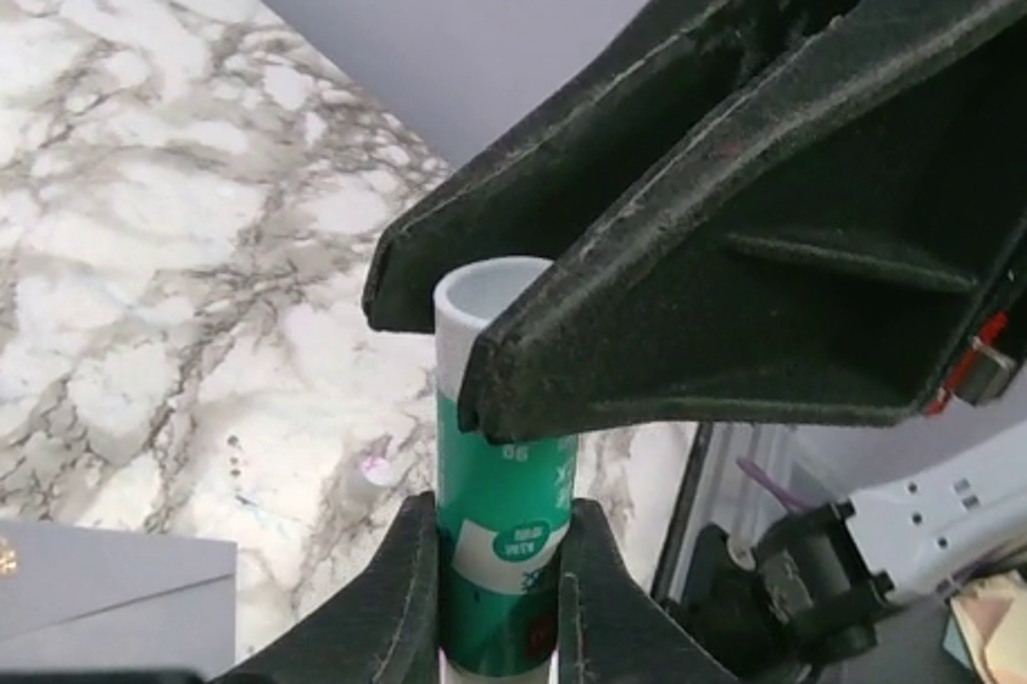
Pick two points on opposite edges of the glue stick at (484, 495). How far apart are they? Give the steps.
Actual span ≈ 1.7 cm
Edges: (438, 496), (570, 494)
Span in the image = √((570 - 438)² + (496 - 494)²) = 132 px
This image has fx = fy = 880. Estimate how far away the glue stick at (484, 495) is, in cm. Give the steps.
Depth = focal length × actual span / span in the image = 880 × 1.7 / 132 = 11.3 cm
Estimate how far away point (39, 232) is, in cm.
47.8
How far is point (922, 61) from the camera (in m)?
0.100
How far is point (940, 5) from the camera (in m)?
0.102
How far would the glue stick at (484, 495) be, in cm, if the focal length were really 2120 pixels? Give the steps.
Depth = focal length × actual span / span in the image = 2120 × 1.7 / 132 = 27.3 cm
